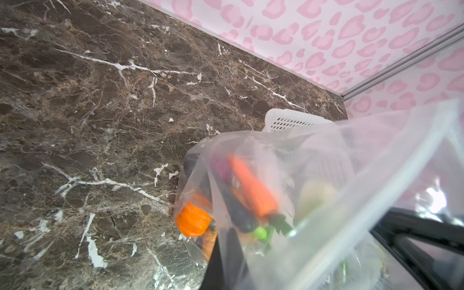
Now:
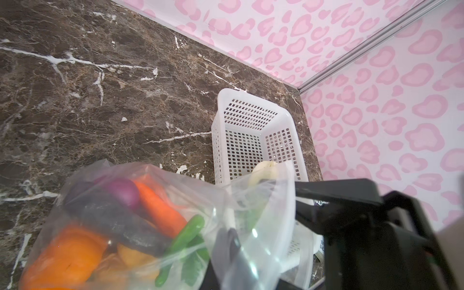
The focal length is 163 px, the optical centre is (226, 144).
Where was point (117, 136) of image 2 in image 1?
[164, 135]
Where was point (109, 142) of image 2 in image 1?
[158, 140]
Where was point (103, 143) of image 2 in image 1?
[153, 141]
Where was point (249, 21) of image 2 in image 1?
[293, 26]
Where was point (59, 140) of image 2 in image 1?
[119, 135]
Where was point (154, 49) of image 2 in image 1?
[199, 56]
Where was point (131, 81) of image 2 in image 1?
[178, 85]
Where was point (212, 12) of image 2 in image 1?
[255, 19]
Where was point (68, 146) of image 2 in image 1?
[125, 141]
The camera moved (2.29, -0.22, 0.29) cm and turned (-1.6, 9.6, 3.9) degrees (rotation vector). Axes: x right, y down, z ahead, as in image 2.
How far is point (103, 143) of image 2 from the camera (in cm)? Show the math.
Match in image 1: (153, 141)
Lens distortion: small
With the camera's turn undone = (153, 141) rotated by (1.6, -9.6, -3.9) degrees = (117, 142)
Parallax in x = 117 - 103 = 14 px
Pixels from centre = 117 - 226 = -109 px
Depth = (focal length * move right - pixels from centre * move ahead) / parallax = (163 * 2.29 - (-109) * 0.29) / 14 = (373.27 - (-31.61)) / 14 = 404.88 / 14 = 28.9 cm
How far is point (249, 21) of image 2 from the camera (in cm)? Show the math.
Match in image 1: (293, 26)
Lens distortion: small, but non-square pixels can throw off triangulation
Depth ≈ 52.0 cm
